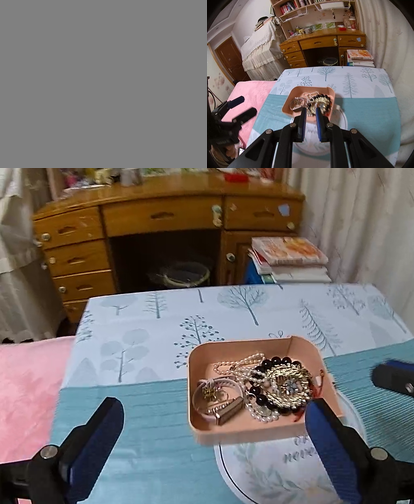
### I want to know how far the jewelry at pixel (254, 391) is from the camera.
12.4 in

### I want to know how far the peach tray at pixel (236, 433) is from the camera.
9.8 in

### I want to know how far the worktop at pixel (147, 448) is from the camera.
10.7 in

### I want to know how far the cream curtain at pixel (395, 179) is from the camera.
15.9 in

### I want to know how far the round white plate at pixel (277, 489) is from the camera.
9.2 in

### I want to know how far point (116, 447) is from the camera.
10.7 in

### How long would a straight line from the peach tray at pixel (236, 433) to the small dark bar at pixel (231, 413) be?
1.8 in

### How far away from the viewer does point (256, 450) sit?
10.6 in

